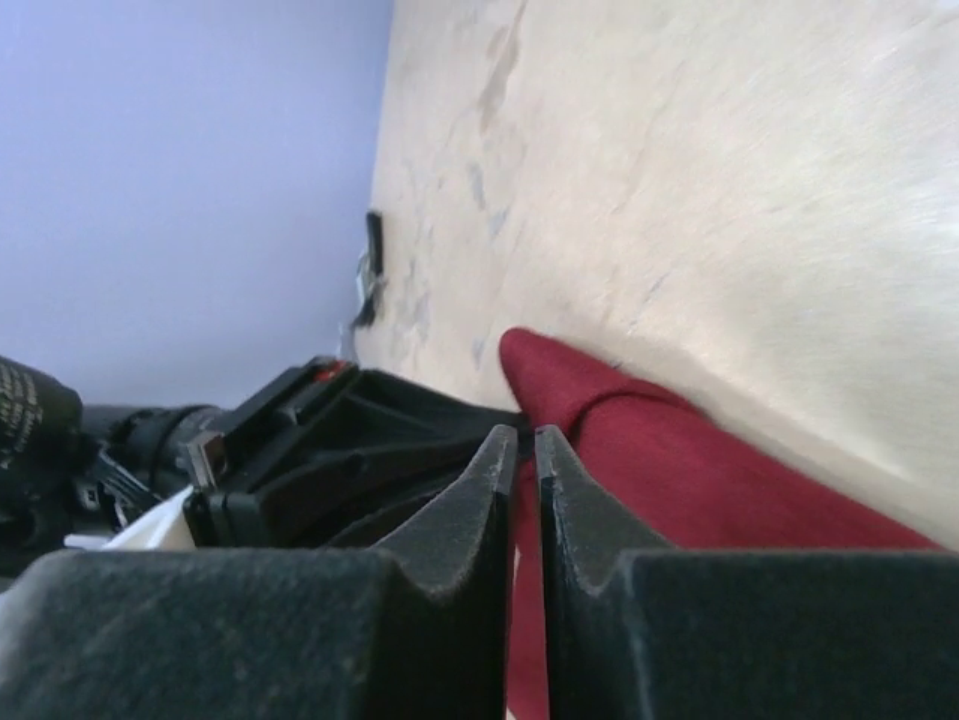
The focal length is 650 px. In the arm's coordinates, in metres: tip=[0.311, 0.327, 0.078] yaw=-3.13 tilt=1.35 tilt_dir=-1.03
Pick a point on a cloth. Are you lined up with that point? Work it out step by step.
Cloth: pixel (717, 495)
Going straight down, the gripper lands at: (707, 436)
Error right in the picture ≈ 0.008 m
Error up in the picture ≈ -0.014 m
Picture right, in the arm's axes = (cos(yaw), sin(yaw)) = (cos(-3.13), sin(-3.13)) = (-1.000, -0.012)
Picture up, in the arm's axes = (-sin(yaw), cos(yaw)) = (0.012, -1.000)
Move = error right × picture right + error up × picture up = 0.008 × (-1.000, -0.012) + (-0.014) × (0.012, -1.000) = (-0.008, 0.014) m
Target = tip + move = (0.311, 0.327) + (-0.008, 0.014) = (0.303, 0.341) m
Distance to move = √((-0.008)² + 0.014²) = 0.016 m
Lined up (within 0.02 m)? 0.016 < 0.02, so yes
